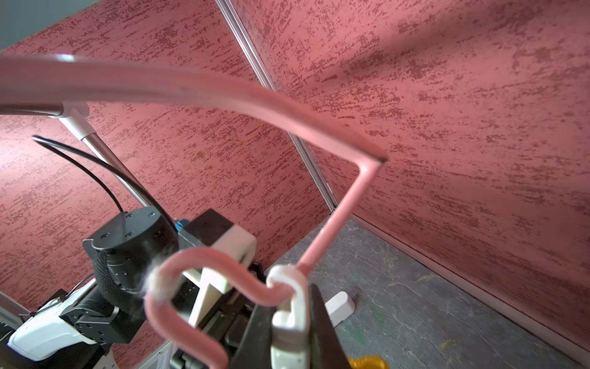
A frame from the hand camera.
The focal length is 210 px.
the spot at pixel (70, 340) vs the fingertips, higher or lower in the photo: Lower.
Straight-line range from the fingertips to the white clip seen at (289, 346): 2.1 cm.
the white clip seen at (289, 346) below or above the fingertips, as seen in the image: Below.
